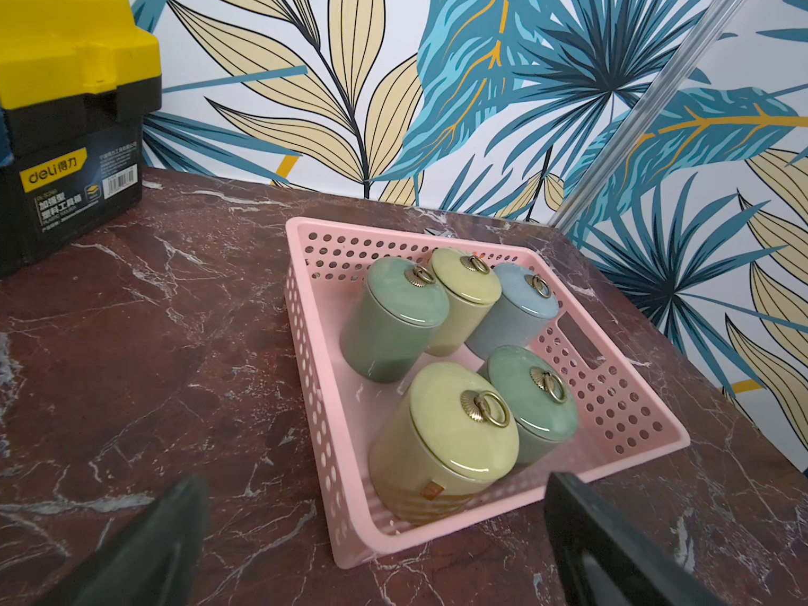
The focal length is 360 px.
Taking its longest dimension, the yellow-green canister at 445,445 measures about 0.114 m.
When the yellow canister at 466,275 and the yellow-green canister at 445,445 are compared by distance to the camera, the closer is the yellow-green canister.
